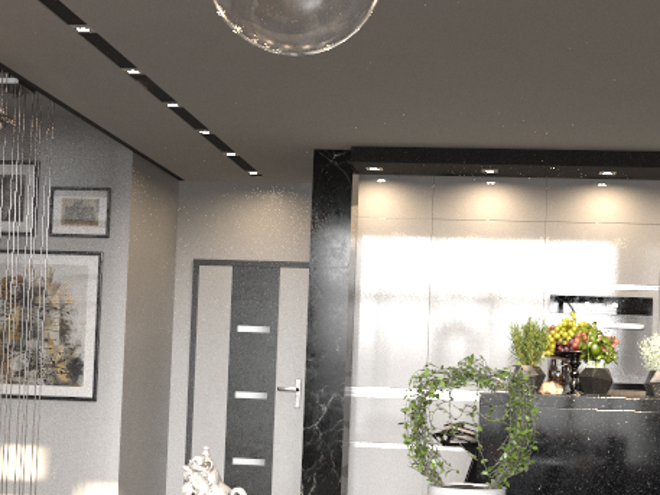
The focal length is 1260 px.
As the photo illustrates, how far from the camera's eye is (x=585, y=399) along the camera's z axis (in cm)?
497

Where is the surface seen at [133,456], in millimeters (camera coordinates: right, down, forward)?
(-1339, 1433, 8607)

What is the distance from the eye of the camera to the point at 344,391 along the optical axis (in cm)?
793

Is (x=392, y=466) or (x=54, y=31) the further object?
(x=392, y=466)

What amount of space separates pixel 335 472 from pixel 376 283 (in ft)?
4.21

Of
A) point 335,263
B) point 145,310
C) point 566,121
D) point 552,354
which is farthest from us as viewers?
point 145,310

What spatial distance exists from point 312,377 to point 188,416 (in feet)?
5.97

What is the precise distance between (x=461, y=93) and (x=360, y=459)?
2849mm

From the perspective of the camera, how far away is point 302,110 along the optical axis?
6.98m

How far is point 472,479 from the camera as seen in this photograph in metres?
5.64

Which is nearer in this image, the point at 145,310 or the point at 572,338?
the point at 572,338

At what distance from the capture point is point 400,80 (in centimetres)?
619

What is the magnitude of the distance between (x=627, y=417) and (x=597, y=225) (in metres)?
3.36

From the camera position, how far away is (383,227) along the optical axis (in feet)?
27.4

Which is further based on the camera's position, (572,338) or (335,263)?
(335,263)

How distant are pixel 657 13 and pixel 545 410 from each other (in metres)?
1.61

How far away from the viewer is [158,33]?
18.2 ft

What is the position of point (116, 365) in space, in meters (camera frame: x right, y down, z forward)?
(-1.41, 0.79, 8.36)

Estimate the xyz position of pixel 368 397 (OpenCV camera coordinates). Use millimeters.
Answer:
(257, 987, 8234)

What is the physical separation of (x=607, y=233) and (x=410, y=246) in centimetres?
128

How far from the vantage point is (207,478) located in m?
3.45

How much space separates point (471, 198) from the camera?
8.29 meters

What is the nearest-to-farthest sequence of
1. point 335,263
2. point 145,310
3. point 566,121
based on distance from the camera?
point 566,121
point 335,263
point 145,310
